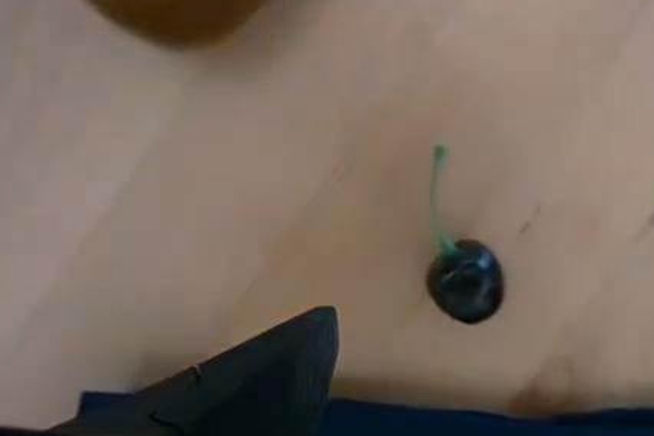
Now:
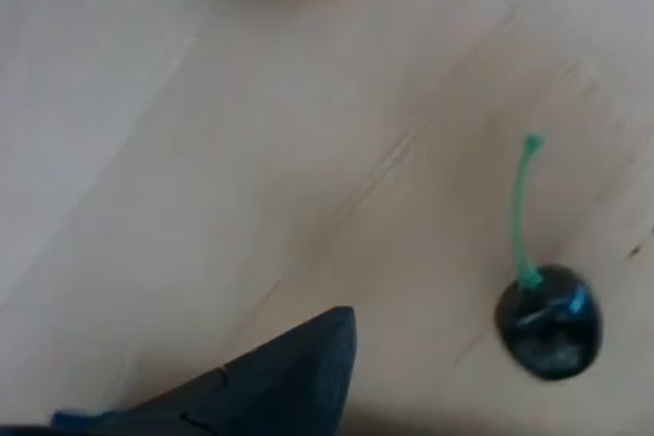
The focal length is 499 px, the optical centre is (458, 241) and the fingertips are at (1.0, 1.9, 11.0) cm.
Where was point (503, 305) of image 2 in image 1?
[431, 274]
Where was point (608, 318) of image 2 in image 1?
[511, 274]
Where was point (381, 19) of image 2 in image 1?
[325, 71]
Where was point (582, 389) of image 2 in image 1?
[498, 327]
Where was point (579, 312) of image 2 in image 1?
[486, 268]
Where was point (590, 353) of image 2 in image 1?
[498, 298]
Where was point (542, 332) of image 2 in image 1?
[460, 285]
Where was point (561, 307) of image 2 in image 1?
[471, 265]
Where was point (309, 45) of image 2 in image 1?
[273, 94]
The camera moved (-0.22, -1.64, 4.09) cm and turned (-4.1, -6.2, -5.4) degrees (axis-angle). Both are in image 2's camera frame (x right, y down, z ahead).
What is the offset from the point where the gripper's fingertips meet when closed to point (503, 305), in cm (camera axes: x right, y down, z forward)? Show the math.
Same point in image 1: (431, 274)
Lens distortion: small
Corrected for the turn = (431, 274) rotated by (4.1, 6.2, 5.4) degrees = (484, 238)
Parallax in y = 238 - 305 = -67 px
Pixels from centre = 238 - 241 = -3 px
Depth = (focal length · move down - pixels from centre · move ahead) / parallax = (499 · (-1.64) - (-3) · 4.09) / (-67) = (-818.36 - (-12.27)) / (-67) = -806.09 / (-67) = 12.0 cm
Right of the camera = (x - centre x) · depth / focal length = (503 - 458) · 12.0 / 499 = 1.1 cm
Down from the camera = (y - centre y) · depth / focal length = (305 - 241) · 12.0 / 499 = 1.5 cm
From the fingertips = (right, down, depth) - fingertips = (1.1, 1.5, 12.0) - (1.0, 1.9, 11.0) = (0.1, -0.4, 1.0) cm
Is that point where the fingertips would close? maybe
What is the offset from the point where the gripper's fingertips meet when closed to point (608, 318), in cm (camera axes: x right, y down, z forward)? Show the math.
Same point in image 1: (511, 274)
Lens distortion: small
Corrected for the turn = (511, 274) rotated by (4.1, 6.2, 5.4) degrees = (564, 246)
Parallax in y = 246 - 318 = -72 px
Pixels from centre = 246 - 241 = 5 px
Depth = (focal length · move down - pixels from centre · move ahead) / parallax = (499 · (-1.64) - 5 · 4.09) / (-72) = (-818.36 - 20.45) / (-72) = -838.81 / (-72) = 11.7 cm
Right of the camera = (x - centre x) · depth / focal length = (608 - 458) · 11.7 / 499 = 3.5 cm
Down from the camera = (y - centre y) · depth / focal length = (318 - 241) · 11.7 / 499 = 1.8 cm
From the fingertips = (right, down, depth) - fingertips = (3.5, 1.8, 11.7) - (1.0, 1.9, 11.0) = (2.5, -0.1, 0.7) cm
Is that point where the fingertips would close? maybe
